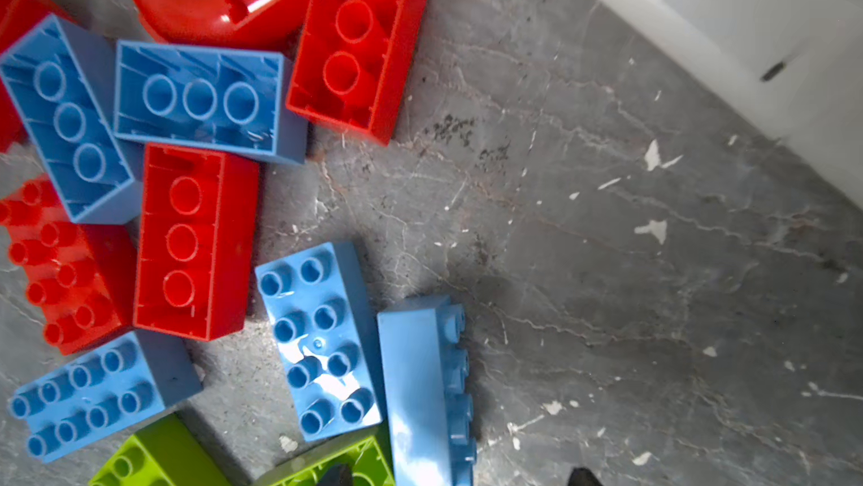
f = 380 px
After spinning the image half a turn, is the blue brick at 135,376 on the left-hand side?
Answer:
no
Which side edge of the image, right or left, would the blue brick at 135,376 reach first if pushed sideways along the shortest route out?
Answer:
left
